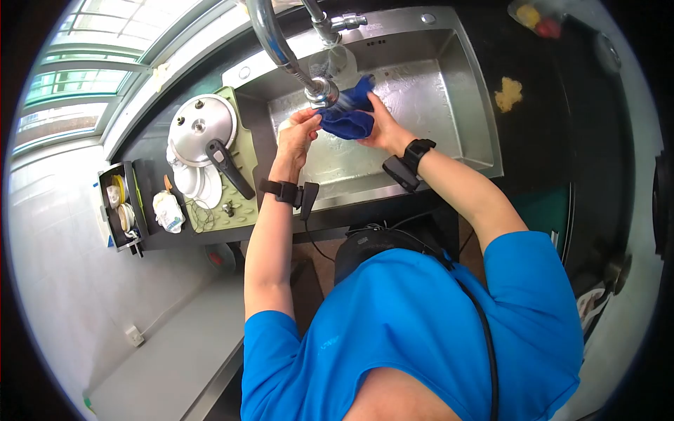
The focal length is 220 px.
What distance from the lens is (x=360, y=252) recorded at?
44.5cm

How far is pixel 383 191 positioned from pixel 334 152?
0.248 m

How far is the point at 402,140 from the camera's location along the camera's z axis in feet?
1.233

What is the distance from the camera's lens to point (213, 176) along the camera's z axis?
1.774 ft

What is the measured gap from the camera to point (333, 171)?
2.272ft

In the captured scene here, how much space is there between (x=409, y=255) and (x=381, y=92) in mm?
506

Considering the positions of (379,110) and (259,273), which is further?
(379,110)

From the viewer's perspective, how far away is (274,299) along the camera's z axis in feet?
0.946

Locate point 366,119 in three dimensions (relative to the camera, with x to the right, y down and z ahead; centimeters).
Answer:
(5.0, -17.3, 40.1)

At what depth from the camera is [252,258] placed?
0.322 meters

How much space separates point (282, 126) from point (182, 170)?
377 millimetres

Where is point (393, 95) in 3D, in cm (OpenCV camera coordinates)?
(15.8, -34.4, 58.8)

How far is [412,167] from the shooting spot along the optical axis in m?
0.367

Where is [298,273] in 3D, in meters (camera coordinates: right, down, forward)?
(-0.296, 0.457, 1.413)

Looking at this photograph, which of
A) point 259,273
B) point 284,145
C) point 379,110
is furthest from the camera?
point 379,110

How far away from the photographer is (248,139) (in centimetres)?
51.5

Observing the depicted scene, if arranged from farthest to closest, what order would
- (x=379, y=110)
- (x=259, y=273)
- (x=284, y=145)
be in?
(x=379, y=110)
(x=284, y=145)
(x=259, y=273)

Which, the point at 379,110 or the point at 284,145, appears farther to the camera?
the point at 379,110

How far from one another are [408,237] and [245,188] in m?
0.412

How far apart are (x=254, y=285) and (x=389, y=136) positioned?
0.354 metres

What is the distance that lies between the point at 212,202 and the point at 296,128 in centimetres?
38.8

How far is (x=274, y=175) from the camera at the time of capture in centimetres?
35.2
